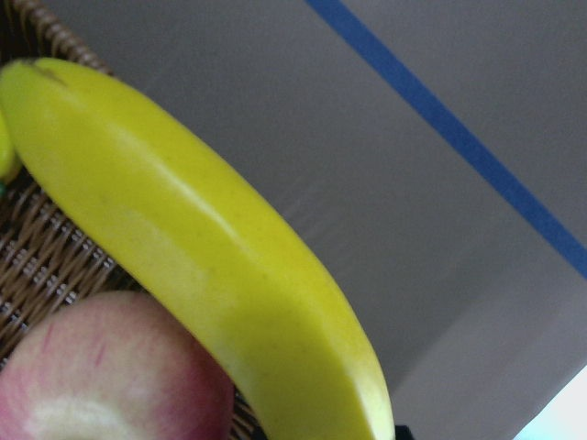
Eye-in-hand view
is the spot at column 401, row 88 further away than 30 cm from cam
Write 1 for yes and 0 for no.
0
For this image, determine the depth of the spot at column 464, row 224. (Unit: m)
~0.216 m
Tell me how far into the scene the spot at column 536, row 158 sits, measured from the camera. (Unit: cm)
~21.3 cm
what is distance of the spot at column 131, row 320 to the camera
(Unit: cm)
~14.0 cm
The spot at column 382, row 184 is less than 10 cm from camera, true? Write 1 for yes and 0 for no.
0
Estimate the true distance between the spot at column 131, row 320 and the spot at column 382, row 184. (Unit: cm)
~13.2 cm
